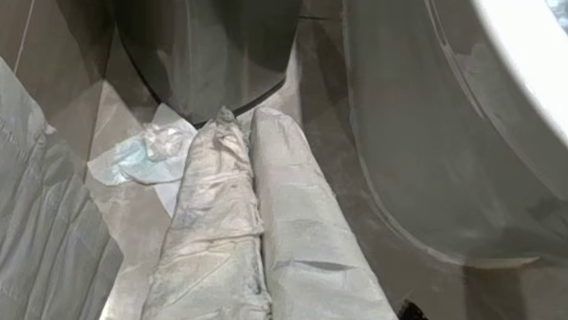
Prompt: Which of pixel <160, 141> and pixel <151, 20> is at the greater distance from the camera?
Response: Pixel <160, 141>

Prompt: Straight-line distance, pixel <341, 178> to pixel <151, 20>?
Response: 32.8 cm

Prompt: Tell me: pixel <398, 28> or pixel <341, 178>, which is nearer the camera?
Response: Pixel <398, 28>

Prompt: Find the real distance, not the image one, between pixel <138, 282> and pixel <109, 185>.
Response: 13.0 cm

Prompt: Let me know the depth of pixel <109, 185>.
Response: 75.0 cm

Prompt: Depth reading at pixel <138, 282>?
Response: 70.4 cm

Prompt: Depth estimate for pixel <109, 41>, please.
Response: 82.0 cm

